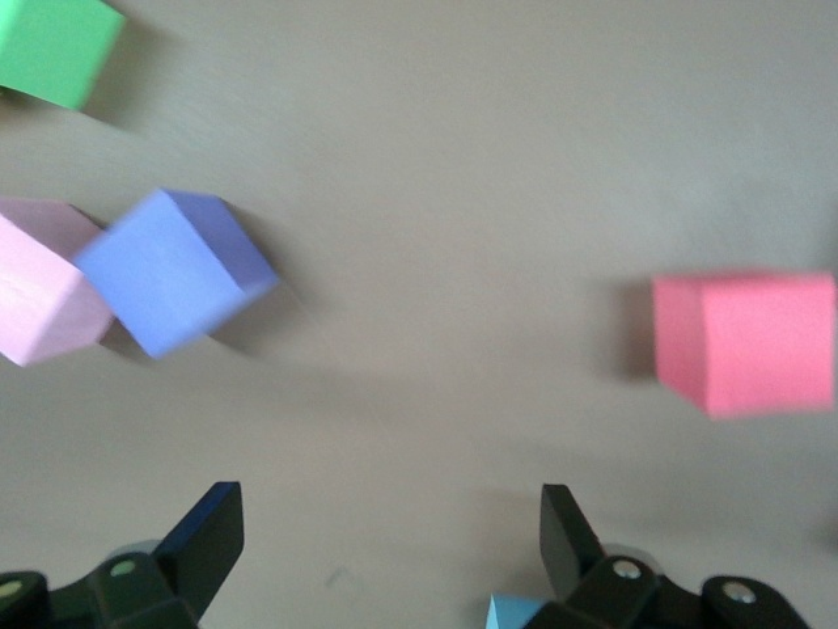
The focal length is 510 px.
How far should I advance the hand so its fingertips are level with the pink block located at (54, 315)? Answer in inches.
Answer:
3.8 in
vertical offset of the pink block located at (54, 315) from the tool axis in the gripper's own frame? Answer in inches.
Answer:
2.2 in up
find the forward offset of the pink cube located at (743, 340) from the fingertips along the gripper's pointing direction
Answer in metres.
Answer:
0.077 m
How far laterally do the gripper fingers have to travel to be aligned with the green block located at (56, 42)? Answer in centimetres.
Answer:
17.8 cm to the left
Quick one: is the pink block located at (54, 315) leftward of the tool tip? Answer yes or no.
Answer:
Yes
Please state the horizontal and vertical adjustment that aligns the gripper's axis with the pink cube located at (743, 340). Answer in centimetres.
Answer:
16.1 cm to the right / 4.6 cm up
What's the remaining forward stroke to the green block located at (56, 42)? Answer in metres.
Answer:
0.112 m
